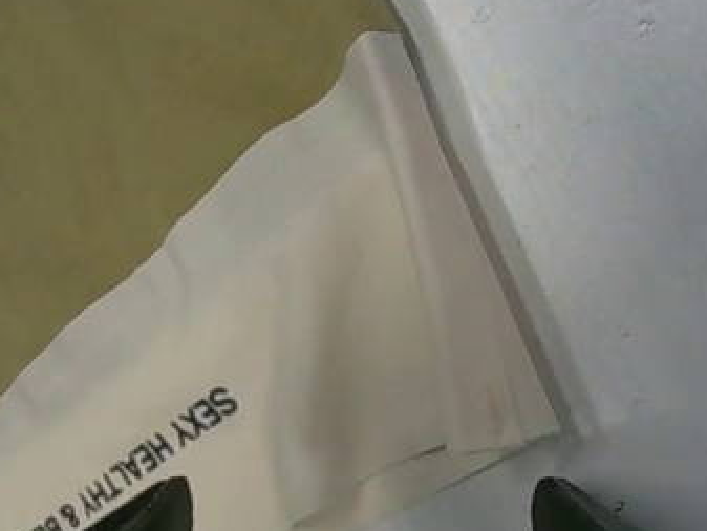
Is distance camera to pixel (573, 238) smaller than 7 cm?
no

Who is nearer to the camera, pixel (479, 28) or pixel (22, 336)?
pixel (479, 28)

Could you figure out which of pixel (236, 51) and pixel (670, 301) is farther away?
pixel (236, 51)

I'd like the distance from the camera to pixel (680, 87). Report lengths in cm.
13.4

Please tell me the depth of pixel (145, 479) as seen from the camera. Report lengths in cm.
20.6

